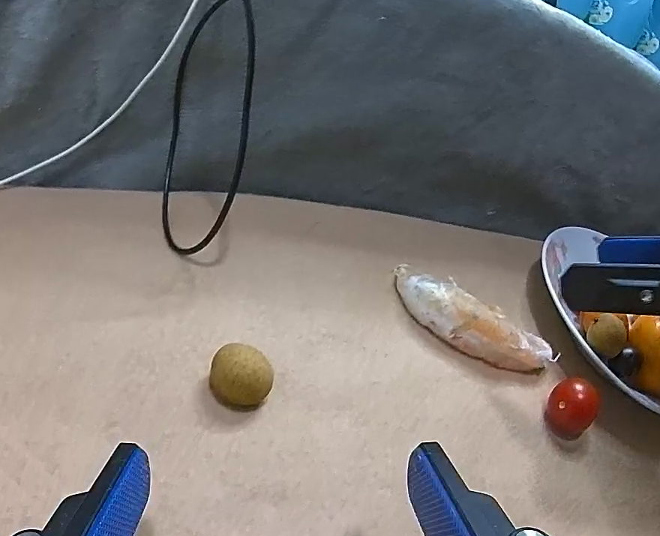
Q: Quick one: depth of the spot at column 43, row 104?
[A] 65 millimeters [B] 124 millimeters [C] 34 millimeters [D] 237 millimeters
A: [D]
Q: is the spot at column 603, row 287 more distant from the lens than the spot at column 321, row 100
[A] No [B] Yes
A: [A]
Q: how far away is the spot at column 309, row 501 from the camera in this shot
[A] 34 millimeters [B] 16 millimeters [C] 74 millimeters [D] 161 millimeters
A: [D]
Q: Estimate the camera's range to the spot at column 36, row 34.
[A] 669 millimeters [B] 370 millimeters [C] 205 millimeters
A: [C]
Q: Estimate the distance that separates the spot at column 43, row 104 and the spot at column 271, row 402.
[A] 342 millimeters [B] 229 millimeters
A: [B]
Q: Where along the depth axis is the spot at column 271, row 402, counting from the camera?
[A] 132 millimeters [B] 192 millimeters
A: [B]
